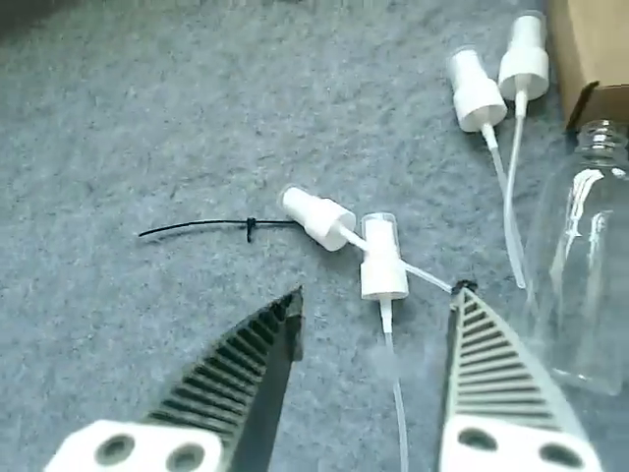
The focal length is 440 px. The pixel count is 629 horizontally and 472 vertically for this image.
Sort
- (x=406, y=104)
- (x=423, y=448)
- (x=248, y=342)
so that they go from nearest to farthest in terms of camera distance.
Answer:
(x=248, y=342) → (x=423, y=448) → (x=406, y=104)

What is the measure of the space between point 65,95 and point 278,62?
17.5 cm

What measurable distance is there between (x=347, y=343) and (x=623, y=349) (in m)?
0.122

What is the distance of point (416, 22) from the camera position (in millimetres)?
259

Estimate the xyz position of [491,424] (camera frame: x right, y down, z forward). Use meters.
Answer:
(0.030, 0.032, 0.076)

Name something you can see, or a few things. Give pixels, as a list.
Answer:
- thin black zip tie (250, 224)

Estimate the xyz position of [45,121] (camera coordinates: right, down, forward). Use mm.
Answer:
(-204, -88, 339)

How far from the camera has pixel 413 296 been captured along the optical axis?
224 mm

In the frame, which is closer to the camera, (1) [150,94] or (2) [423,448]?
(2) [423,448]

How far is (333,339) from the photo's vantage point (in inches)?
9.12

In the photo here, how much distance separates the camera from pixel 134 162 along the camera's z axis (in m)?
0.302

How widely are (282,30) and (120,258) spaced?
0.591 ft

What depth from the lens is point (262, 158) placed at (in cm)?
27.0

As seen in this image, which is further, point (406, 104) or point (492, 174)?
point (406, 104)

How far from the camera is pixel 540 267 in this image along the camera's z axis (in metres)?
0.209

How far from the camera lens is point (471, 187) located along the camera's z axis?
22.8 cm

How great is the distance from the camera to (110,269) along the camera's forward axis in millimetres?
288

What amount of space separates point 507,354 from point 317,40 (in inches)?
9.28
